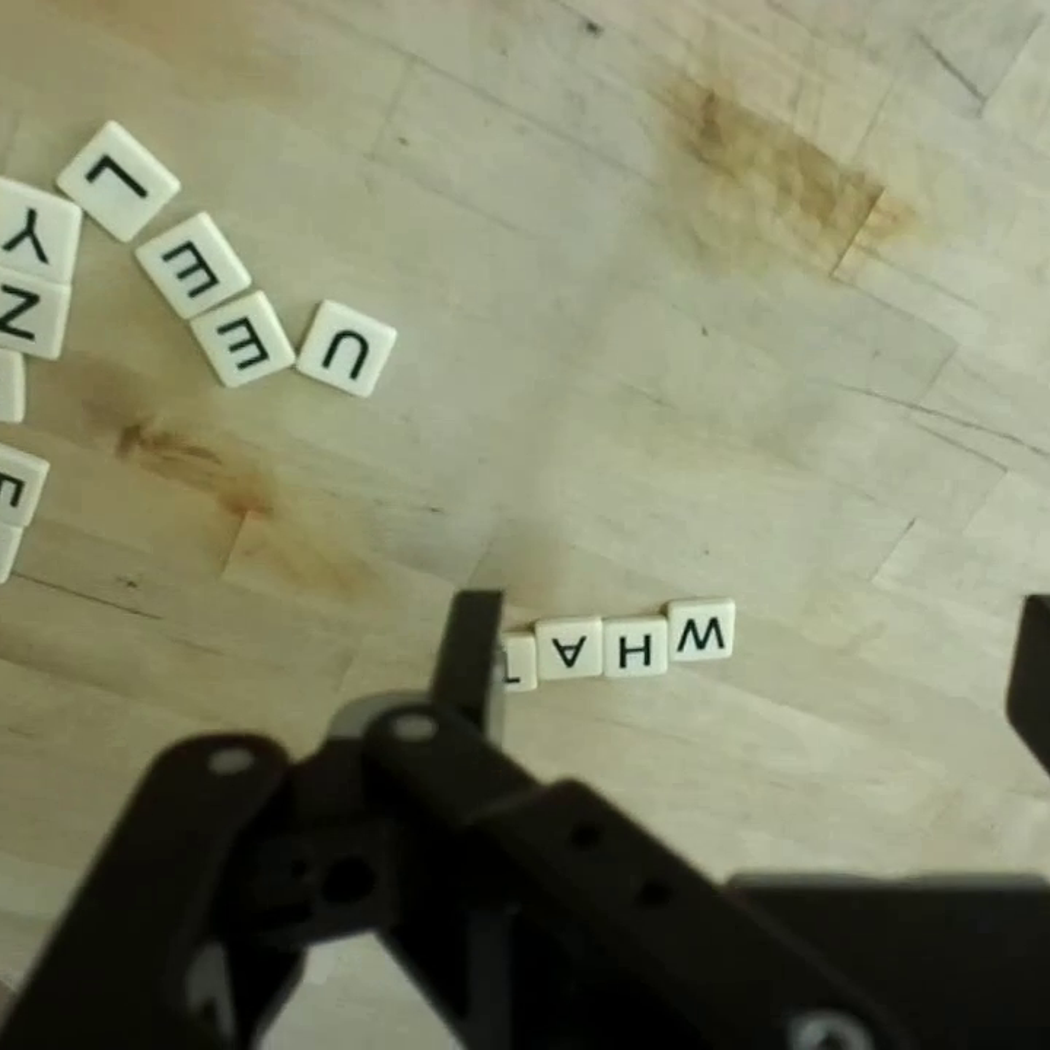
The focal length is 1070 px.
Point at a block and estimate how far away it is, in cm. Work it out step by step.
Position in the image: (117, 180)
Edge pixels: (89, 214), (149, 150)
Size in the image = √((149 − 89)² + (214 − 150)²) = 88 px
Real size ≈ 1.9 cm
Depth = focal length × real size / size in the image = 1070 × 1.9 / 88 = 23.1 cm
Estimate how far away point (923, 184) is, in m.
0.250
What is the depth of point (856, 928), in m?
0.090
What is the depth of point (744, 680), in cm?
31.7
